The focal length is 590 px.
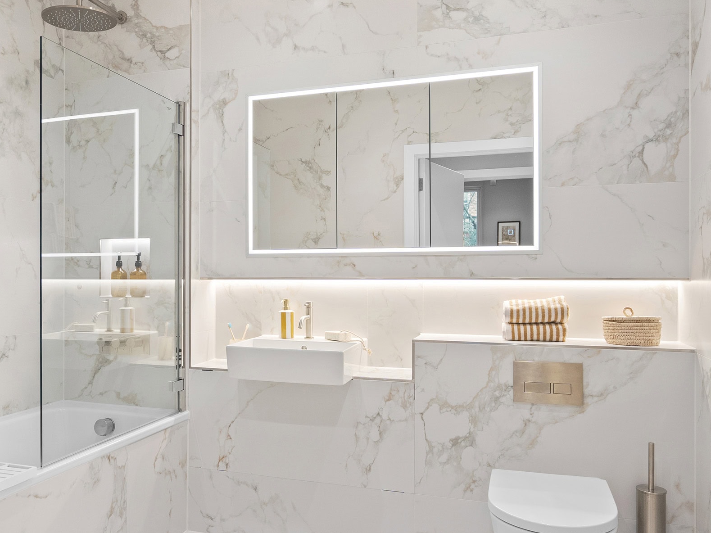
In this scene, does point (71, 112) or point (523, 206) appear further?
point (523, 206)

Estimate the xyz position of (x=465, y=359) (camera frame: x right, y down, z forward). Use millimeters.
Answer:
(429, 373, 2360)

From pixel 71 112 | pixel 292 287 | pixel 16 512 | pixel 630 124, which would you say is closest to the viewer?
pixel 16 512

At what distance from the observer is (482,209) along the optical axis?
2.50 m

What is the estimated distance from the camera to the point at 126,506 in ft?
7.20

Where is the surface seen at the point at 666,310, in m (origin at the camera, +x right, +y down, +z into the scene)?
(1.24, 0.18, 2.49)

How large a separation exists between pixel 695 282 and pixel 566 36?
3.47 ft

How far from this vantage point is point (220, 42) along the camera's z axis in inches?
110

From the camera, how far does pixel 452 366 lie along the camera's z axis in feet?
7.79

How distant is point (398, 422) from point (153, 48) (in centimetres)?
209

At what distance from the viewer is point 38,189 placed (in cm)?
274

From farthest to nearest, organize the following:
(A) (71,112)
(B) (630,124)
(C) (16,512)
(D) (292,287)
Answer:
1. (D) (292,287)
2. (B) (630,124)
3. (A) (71,112)
4. (C) (16,512)

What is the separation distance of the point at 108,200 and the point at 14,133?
31.9 inches

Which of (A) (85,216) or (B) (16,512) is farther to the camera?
(A) (85,216)

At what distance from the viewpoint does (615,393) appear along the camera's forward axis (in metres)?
2.24

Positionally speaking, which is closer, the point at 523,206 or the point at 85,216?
the point at 85,216

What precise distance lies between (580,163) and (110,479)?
2187 mm

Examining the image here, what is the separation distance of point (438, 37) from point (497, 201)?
0.74m

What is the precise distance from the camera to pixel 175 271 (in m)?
2.62

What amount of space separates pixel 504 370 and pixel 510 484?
44cm

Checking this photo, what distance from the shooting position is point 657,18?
2369 mm

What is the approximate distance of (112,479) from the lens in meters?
2.11

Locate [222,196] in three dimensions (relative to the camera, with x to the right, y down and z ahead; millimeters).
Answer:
(-644, -331, 2773)
